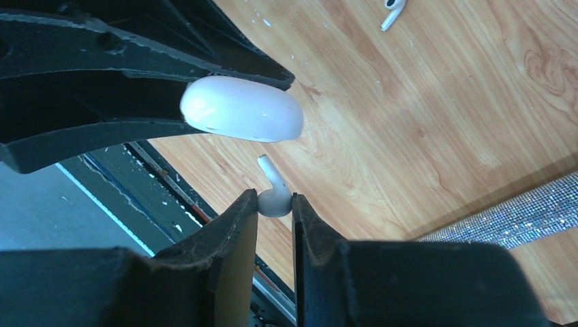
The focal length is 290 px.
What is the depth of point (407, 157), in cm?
29.0
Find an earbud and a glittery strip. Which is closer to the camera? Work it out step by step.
Earbud: at (273, 199), depth ≈ 14.1 cm
Glittery strip: at (538, 214), depth ≈ 24.4 cm
Depths: 14.1 < 24.4
Closer to the camera: earbud
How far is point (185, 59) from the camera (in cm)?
12.2
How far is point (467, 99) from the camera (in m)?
0.253
